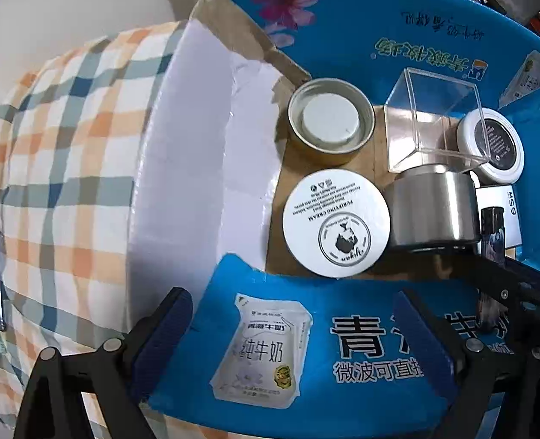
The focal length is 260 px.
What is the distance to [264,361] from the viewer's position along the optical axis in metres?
0.12

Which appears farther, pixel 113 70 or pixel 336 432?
pixel 113 70

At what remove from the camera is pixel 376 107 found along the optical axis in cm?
20.7

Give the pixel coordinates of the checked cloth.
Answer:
(54, 179)

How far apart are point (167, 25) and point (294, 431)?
41.1cm

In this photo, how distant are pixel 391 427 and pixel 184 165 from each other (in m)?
0.16

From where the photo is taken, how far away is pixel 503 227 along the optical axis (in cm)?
11.8

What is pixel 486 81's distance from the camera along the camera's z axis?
0.15 meters

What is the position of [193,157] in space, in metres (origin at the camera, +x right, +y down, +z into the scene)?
(-0.042, -0.033, 0.137)

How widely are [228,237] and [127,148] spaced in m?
0.15

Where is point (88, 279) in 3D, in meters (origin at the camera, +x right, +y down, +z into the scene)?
(-0.184, 0.060, 0.214)

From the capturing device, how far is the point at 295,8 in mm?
139

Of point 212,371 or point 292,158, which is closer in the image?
point 212,371

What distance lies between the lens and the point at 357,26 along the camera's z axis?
0.14 metres

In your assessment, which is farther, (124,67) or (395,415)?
(124,67)

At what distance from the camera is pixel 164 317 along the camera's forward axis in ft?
0.29

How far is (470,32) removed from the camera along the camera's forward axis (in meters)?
0.12

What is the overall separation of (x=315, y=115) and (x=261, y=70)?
0.06 m
